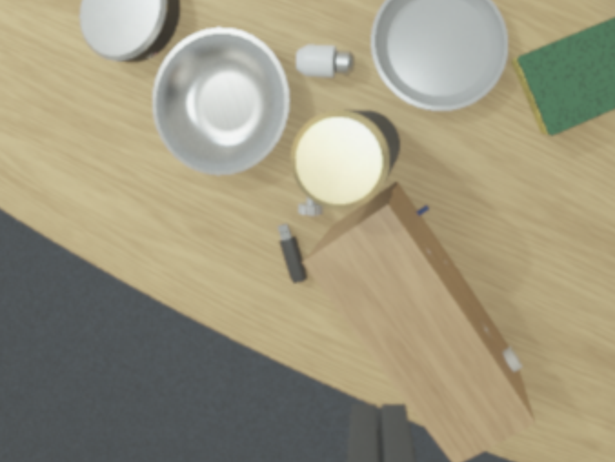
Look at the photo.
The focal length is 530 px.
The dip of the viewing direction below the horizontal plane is 72 deg.
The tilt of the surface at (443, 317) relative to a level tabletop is 0 deg.
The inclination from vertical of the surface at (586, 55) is 90 deg.
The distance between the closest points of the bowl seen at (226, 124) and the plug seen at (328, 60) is 0.012 m.
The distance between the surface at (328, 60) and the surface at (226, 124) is 0.101 m.
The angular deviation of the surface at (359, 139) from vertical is 89 deg.
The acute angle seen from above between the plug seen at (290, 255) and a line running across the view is 74 deg.
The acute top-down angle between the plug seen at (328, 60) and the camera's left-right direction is 4 deg.
